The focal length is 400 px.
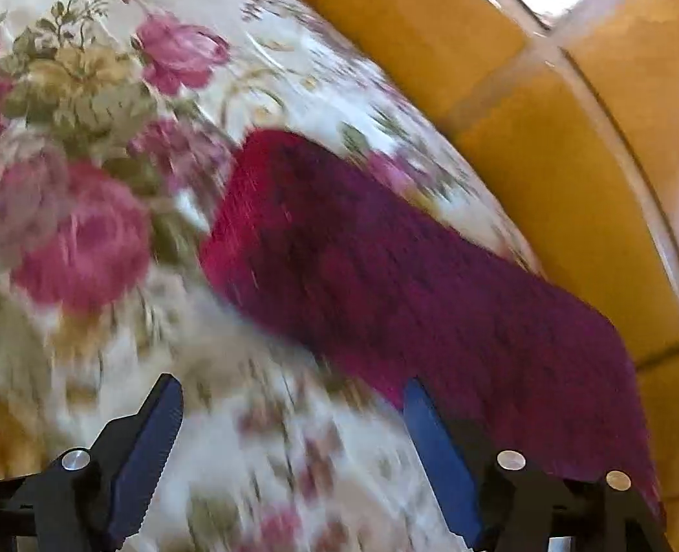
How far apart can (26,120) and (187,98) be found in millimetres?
80

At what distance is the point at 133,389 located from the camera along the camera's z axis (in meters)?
0.108

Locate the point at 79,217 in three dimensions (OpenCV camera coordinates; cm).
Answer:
(-9.1, -2.1, 11.8)

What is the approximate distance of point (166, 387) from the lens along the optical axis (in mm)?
96

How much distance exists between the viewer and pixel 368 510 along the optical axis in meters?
0.144

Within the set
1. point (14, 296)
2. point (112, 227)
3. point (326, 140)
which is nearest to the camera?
point (14, 296)

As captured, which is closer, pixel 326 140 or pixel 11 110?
pixel 11 110

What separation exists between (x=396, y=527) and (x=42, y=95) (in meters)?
0.242

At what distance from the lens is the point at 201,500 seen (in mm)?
106

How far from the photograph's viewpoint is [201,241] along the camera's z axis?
0.480 ft

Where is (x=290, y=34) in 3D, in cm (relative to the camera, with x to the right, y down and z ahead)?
(-3.2, -18.1, 25.9)

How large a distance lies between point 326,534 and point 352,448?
1.47 inches

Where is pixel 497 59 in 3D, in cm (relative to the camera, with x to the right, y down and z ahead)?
(17.9, -23.5, 36.8)

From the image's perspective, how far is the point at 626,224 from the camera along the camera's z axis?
369 mm

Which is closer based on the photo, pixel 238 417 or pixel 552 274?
pixel 238 417

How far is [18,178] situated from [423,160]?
254 mm

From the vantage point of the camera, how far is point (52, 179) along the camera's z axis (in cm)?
11.5

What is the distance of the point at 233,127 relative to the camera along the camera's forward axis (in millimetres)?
182

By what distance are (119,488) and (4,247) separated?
9.2cm

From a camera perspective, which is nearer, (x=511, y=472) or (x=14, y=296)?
(x=511, y=472)

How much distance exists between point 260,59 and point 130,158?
0.410 feet

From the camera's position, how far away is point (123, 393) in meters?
0.106

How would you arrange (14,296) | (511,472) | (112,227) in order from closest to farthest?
(511,472) < (14,296) < (112,227)
